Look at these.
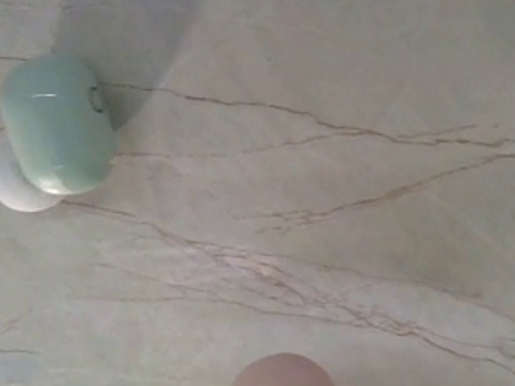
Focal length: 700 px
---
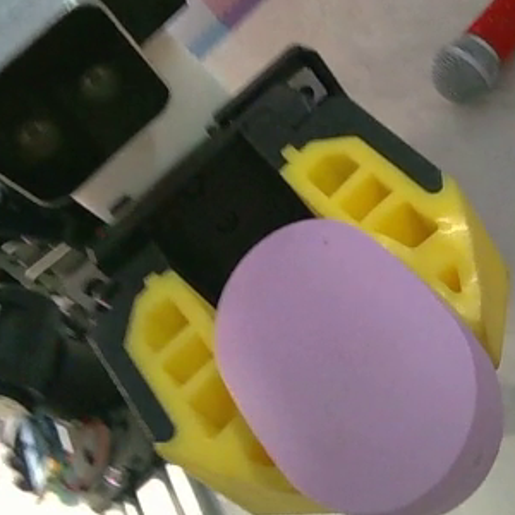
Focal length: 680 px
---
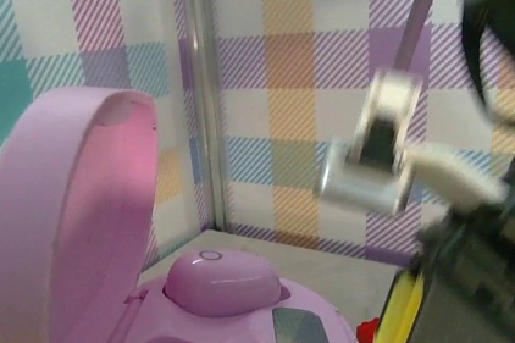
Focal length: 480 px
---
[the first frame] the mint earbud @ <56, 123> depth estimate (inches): 4.0
